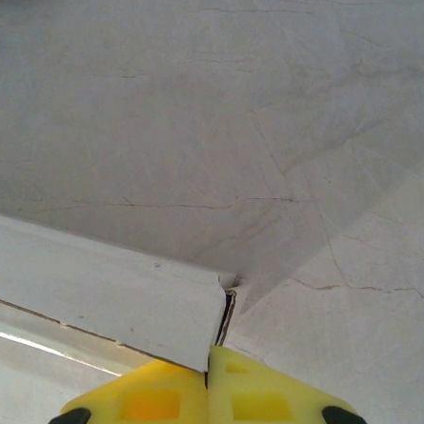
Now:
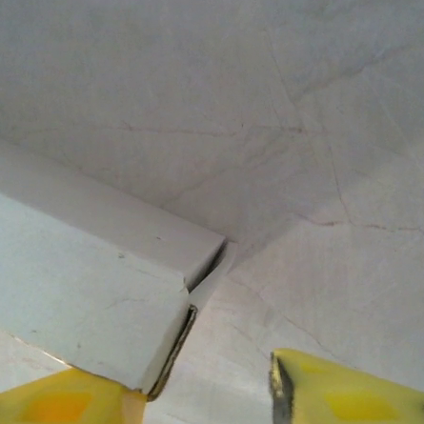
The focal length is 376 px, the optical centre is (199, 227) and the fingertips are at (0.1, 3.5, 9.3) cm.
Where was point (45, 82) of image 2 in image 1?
[50, 165]
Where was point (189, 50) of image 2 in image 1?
[182, 132]
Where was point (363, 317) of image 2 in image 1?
[369, 380]
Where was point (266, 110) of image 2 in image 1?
[258, 182]
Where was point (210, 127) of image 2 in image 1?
[206, 200]
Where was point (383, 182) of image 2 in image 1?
[375, 245]
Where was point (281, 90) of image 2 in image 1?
[271, 164]
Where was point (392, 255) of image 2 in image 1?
[390, 316]
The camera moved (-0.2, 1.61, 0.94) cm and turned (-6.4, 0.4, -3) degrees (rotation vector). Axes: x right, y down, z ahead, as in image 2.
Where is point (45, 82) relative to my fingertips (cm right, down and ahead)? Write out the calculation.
In image 1: (50, 165)
Lens distortion: small
Corrected for the turn = (50, 165) rotated by (6.4, -0.4, 3) degrees = (48, 113)
Parallax in y = 113 - 82 = 31 px
Pixels from centre = 113 - 227 = -114 px
Depth = (focal length * move down - pixels from centre * move ahead) / parallax = (376 * 1.61 - (-114) * 0.94) / 31 = (605.36 - (-107.16)) / 31 = 712.52 / 31 = 23.0 cm
Right of the camera ~ -9.5 cm
Down from the camera ~ -9.0 cm
Offset = (right, down, depth) - fingertips = (-9.5, -9.0, 23.0) - (0.1, 3.5, 9.3) = (-9.6, -12.5, 13.7) cm
Between the fingers? no
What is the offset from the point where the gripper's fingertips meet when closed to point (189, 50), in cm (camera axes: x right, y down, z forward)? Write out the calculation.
In image 1: (182, 132)
Lens distortion: small
Corrected for the turn = (182, 132) rotated by (6.4, -0.4, 3) degrees = (185, 85)
Parallax in y = 85 - 50 = 35 px
Pixels from centre = 85 - 227 = -142 px
Depth = (focal length * move down - pixels from centre * move ahead) / parallax = (376 * 1.61 - (-142) * 0.94) / 35 = (605.36 - (-133.48)) / 35 = 738.84 / 35 = 21.1 cm
Right of the camera = (x - centre x) * depth / focal length = (189 - 199) * 21.1 / 376 = -0.6 cm
Down from the camera = (y - centre y) * depth / focal length = (50 - 227) * 21.1 / 376 = -9.9 cm
Offset = (right, down, depth) - fingertips = (-0.6, -9.9, 21.1) - (0.1, 3.5, 9.3) = (-0.7, -13.4, 11.8) cm
Between the fingers? no
